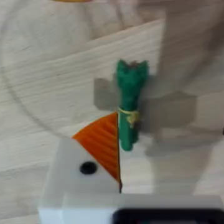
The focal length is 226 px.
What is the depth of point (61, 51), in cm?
25.5
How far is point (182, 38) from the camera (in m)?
0.238
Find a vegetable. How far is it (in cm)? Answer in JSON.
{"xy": [129, 102], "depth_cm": 24.8}
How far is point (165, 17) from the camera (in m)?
0.231
